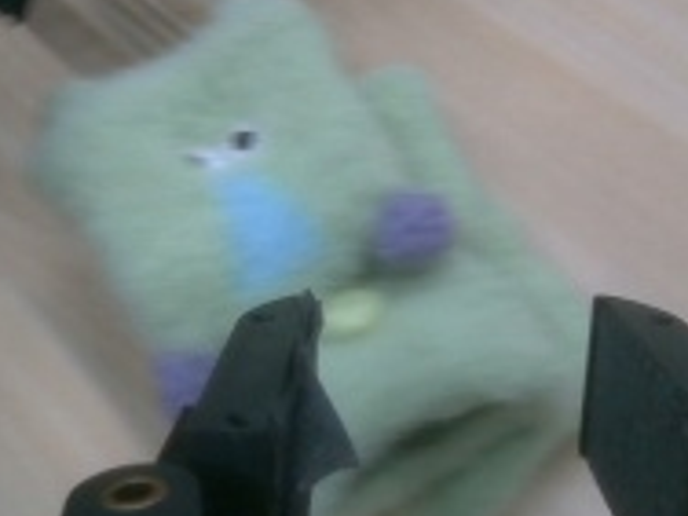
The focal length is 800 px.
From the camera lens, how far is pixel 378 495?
0.15 metres

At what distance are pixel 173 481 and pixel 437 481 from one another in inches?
3.82

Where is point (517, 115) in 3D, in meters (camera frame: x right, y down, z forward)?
(0.047, -0.038, 0.213)

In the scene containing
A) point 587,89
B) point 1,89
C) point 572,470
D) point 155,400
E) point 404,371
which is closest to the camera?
point 404,371

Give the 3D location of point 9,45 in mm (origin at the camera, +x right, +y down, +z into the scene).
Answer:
(-103, -65, 254)

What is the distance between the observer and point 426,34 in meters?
0.23

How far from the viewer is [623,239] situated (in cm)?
18.8

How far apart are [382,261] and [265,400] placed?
7.5 centimetres

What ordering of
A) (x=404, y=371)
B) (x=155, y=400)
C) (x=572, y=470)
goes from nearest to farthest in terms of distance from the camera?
(x=404, y=371), (x=572, y=470), (x=155, y=400)

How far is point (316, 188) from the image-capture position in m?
0.15

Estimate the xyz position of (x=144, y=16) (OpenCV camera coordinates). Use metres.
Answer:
(-0.061, -0.074, 0.253)

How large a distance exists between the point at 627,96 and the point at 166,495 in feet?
0.60

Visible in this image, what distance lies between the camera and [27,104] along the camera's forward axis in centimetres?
23.8

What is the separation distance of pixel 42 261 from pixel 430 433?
11.4cm

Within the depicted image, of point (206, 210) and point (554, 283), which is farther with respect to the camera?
point (554, 283)

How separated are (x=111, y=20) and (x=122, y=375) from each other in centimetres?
12.4

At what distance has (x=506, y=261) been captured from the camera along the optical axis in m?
0.18

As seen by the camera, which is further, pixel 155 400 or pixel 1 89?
pixel 1 89

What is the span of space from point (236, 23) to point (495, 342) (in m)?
0.09

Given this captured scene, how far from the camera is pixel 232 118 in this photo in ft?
0.53

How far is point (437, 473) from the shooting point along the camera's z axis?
0.15m

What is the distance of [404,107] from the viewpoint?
0.641ft
